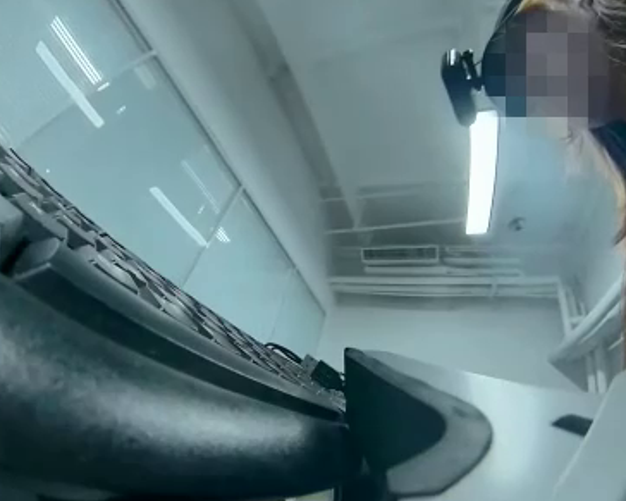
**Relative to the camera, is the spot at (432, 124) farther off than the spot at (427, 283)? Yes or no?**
No

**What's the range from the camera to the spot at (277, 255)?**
2.35 m

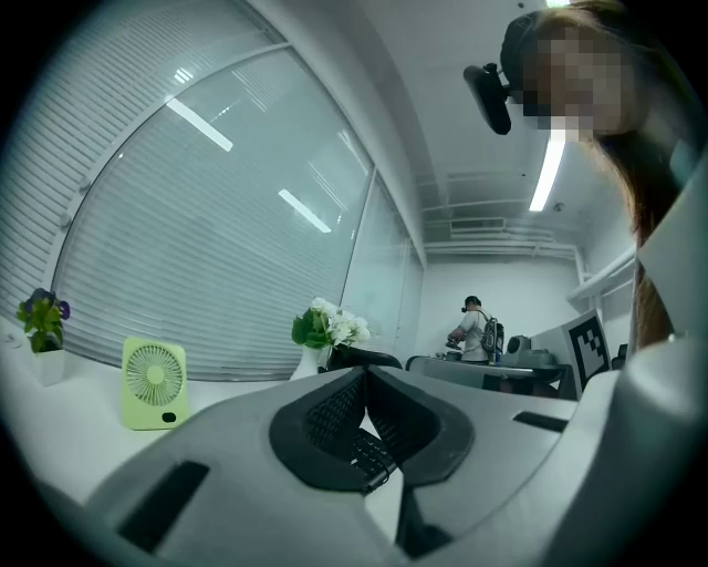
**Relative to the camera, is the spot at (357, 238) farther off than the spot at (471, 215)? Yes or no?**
No

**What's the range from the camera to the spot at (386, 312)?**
1.53 m

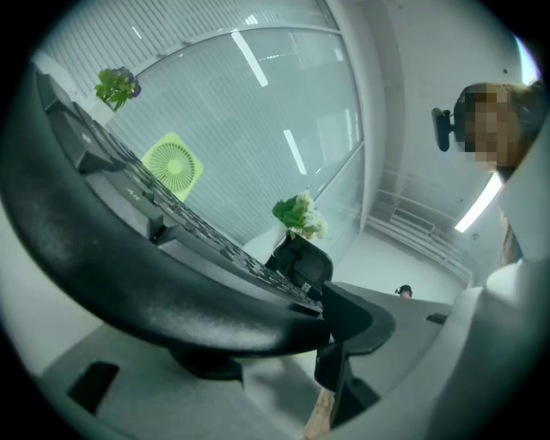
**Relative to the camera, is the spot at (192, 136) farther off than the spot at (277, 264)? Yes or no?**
No

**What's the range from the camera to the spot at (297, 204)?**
0.44 m

